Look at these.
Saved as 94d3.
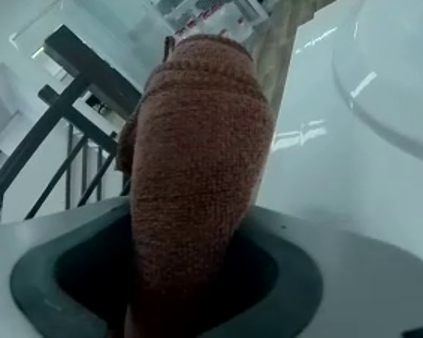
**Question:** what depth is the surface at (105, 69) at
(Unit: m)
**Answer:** 1.03 m

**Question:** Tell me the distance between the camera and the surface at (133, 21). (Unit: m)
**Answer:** 2.80 m

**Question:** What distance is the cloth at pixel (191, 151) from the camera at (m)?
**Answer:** 0.07 m

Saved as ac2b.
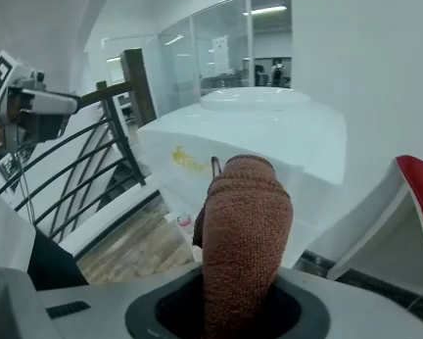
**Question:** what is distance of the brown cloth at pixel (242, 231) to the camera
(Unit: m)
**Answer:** 0.06 m

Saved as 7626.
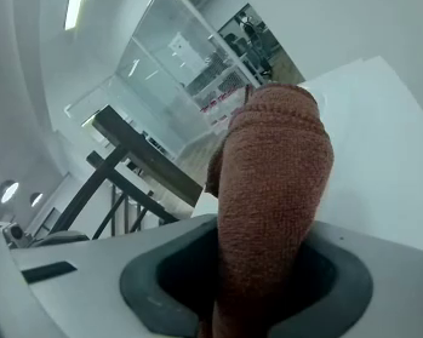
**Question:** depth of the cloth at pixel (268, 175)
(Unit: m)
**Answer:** 0.07 m

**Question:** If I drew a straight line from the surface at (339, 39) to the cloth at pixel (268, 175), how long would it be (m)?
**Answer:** 0.40 m

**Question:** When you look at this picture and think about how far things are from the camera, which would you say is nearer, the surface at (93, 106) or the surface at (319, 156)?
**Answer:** the surface at (319, 156)

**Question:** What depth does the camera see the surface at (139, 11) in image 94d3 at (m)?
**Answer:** 2.57 m

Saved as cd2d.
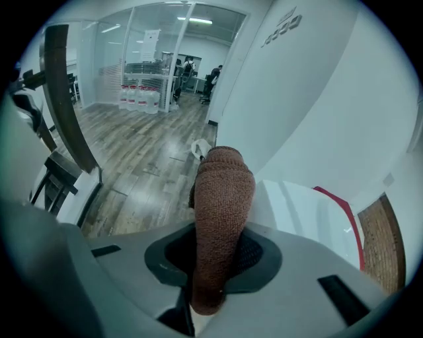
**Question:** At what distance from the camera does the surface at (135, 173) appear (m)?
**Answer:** 0.88 m

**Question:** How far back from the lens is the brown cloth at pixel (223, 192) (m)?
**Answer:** 0.07 m

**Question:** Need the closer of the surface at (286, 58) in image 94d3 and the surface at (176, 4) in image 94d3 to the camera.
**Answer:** the surface at (286, 58) in image 94d3

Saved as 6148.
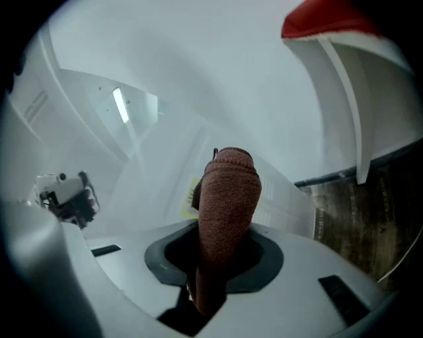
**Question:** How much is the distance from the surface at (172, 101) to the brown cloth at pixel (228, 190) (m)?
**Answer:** 0.42 m

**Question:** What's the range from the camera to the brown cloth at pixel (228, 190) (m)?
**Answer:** 0.07 m

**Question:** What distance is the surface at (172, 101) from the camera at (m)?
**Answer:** 0.33 m

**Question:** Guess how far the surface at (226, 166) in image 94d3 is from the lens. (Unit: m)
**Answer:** 0.08 m

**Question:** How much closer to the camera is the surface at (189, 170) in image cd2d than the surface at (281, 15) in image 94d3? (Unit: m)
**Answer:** 0.82 m

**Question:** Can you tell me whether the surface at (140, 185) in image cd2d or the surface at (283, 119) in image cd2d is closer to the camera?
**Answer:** the surface at (283, 119) in image cd2d

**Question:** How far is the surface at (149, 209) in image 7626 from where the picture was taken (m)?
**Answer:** 1.34 m

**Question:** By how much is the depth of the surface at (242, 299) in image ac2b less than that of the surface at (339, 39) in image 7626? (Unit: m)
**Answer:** 0.20 m

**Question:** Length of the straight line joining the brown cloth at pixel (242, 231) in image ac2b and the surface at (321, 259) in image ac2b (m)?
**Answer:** 0.91 m

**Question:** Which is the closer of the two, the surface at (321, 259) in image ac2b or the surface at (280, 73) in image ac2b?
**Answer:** the surface at (321, 259) in image ac2b

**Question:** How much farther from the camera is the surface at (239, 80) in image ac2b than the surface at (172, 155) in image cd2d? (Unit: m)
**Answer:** 1.26 m

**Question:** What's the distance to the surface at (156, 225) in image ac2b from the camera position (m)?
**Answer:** 1.13 m

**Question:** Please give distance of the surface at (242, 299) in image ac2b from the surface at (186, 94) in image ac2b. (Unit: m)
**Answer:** 3.89 m

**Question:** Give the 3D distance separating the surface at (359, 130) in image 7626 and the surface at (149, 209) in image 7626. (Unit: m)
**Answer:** 1.37 m

